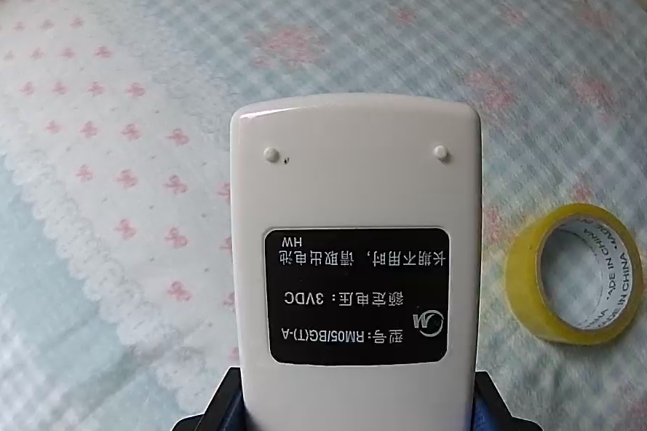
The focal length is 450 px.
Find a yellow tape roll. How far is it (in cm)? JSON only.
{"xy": [616, 252], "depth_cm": 31.3}
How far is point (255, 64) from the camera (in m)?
0.330
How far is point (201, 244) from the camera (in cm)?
30.7
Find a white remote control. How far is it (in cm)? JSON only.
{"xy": [353, 194], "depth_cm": 9.4}
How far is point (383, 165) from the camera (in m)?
0.093
